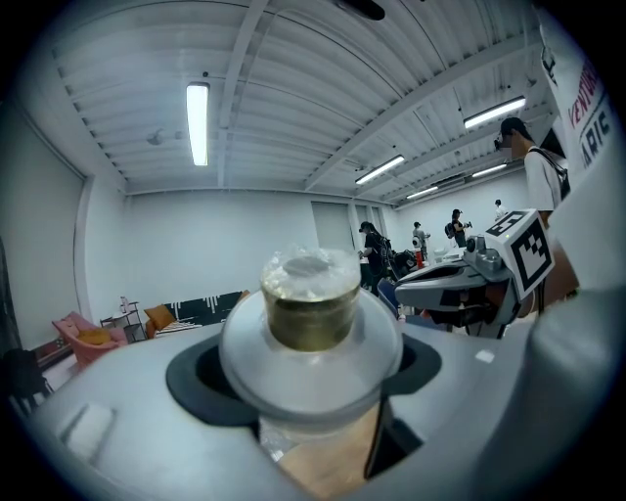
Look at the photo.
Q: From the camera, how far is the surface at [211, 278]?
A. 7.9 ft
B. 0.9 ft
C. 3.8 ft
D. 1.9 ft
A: A.
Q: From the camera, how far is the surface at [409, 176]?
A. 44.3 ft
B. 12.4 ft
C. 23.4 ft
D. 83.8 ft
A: B.
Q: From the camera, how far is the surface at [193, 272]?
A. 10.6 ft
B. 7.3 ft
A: B.
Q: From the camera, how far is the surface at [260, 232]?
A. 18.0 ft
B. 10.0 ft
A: B.
